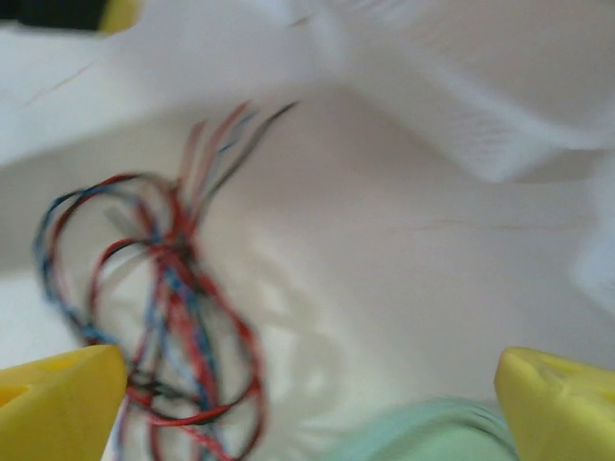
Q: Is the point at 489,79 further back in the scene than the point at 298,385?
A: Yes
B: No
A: A
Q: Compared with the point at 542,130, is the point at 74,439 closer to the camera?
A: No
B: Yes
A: B
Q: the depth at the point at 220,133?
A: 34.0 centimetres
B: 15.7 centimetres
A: A
